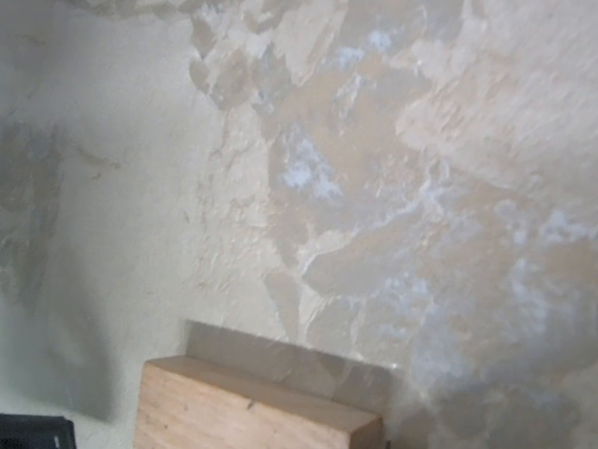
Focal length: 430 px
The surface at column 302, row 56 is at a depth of 5 inches.
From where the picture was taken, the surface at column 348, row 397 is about 4 inches away.
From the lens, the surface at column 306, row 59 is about 5 inches away.
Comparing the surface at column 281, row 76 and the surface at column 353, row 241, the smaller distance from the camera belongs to the surface at column 353, row 241.
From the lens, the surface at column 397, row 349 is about 4 inches away.
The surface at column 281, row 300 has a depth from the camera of 5 inches.
